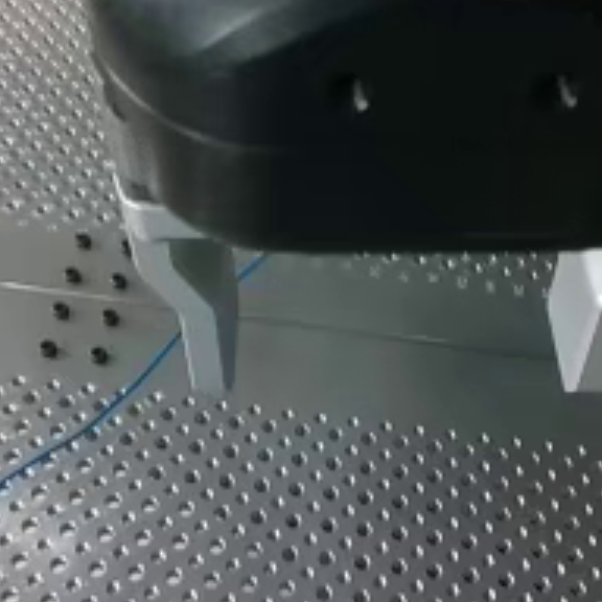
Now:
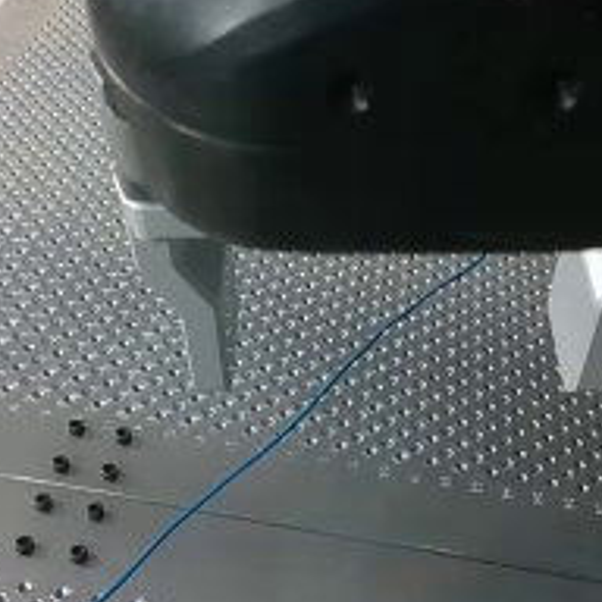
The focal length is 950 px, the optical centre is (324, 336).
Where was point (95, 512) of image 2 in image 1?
[110, 318]
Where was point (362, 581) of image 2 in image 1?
[358, 369]
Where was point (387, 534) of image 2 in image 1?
[379, 327]
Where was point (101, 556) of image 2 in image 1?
[120, 356]
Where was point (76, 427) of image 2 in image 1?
[83, 241]
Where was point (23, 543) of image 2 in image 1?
[47, 348]
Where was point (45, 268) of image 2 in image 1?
[34, 84]
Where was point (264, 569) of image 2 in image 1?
[269, 362]
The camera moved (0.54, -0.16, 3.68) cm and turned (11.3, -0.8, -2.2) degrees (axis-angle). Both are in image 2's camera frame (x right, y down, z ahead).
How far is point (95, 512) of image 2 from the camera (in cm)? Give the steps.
Match in image 1: (110, 318)
Lens distortion: small
With the camera's turn undone = (110, 318) rotated by (-11.3, 0.8, 2.2) degrees = (118, 499)
Shift in x = 118 − 95 = 23 px
Pixels from centre = 118 − 324 = -206 px
Depth = (focal length × move right − pixels from centre × move ahead) ÷ shift = (950 × 0.54 − (-206) × 3.68) ÷ 23 = (513 − (-758.08)) ÷ 23 = 1271.08 ÷ 23 = 55.3 cm
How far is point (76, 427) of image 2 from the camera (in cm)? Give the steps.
Match in image 1: (83, 241)
Lens distortion: small
With the camera's turn undone = (83, 241) rotated by (-11.3, 0.8, 2.2) degrees = (98, 420)
Shift in x = 98 − 76 = 22 px
Pixels from centre = 98 − 324 = -226 px
Depth = (focal length × move right − pixels from centre × move ahead) ÷ shift = (950 × 0.54 − (-226) × 3.68) ÷ 22 = (513 − (-831.68)) ÷ 22 = 1344.68 ÷ 22 = 61.1 cm
